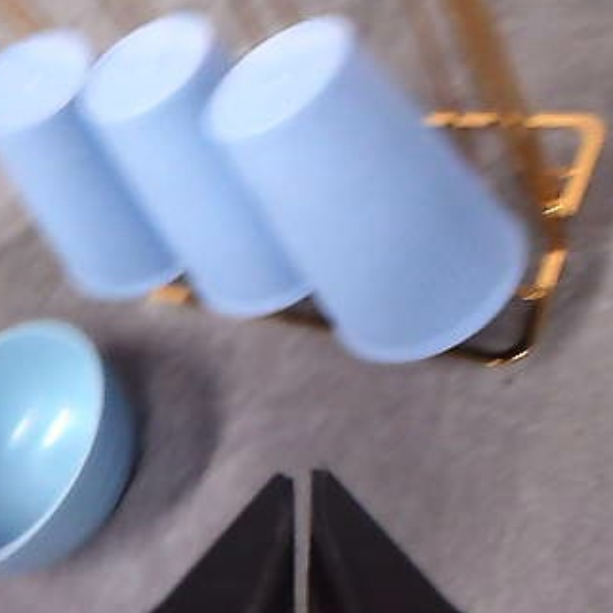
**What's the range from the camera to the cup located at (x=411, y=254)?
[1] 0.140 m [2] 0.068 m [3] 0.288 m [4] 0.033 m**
[3] 0.288 m

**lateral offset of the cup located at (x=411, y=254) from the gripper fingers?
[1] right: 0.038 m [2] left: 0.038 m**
[1] right: 0.038 m

